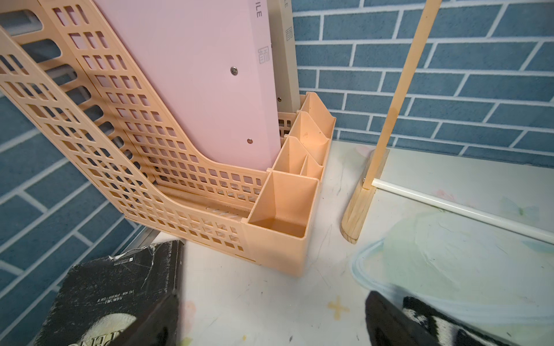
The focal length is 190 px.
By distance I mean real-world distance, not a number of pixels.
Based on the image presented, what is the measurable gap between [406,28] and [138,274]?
0.531m

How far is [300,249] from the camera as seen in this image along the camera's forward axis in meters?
0.200

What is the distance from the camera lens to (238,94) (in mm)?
231

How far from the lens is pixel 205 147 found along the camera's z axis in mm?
301

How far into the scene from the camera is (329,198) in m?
0.343

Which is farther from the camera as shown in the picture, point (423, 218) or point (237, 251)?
point (423, 218)

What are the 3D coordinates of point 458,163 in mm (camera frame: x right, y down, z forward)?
(366, -40, 376)

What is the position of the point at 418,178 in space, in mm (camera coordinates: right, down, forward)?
(274, -11, 358)

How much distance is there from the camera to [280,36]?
27.7cm

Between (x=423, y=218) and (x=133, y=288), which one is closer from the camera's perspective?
(x=133, y=288)

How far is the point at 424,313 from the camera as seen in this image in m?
0.203

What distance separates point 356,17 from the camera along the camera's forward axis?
0.324 meters

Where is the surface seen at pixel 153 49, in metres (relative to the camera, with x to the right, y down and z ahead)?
(-0.130, -0.142, 0.216)

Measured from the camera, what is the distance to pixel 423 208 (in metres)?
0.313

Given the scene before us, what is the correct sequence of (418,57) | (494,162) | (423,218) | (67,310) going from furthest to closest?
1. (494,162)
2. (423,218)
3. (67,310)
4. (418,57)

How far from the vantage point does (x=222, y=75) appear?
22.0 centimetres

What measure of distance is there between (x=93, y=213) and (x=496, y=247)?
587 millimetres

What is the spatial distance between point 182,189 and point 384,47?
1.429 ft

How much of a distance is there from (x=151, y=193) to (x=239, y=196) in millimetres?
128

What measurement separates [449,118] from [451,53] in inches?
4.45

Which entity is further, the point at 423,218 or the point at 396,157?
the point at 396,157

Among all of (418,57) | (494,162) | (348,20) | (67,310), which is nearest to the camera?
(418,57)

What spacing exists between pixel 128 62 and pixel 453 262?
18.33 inches
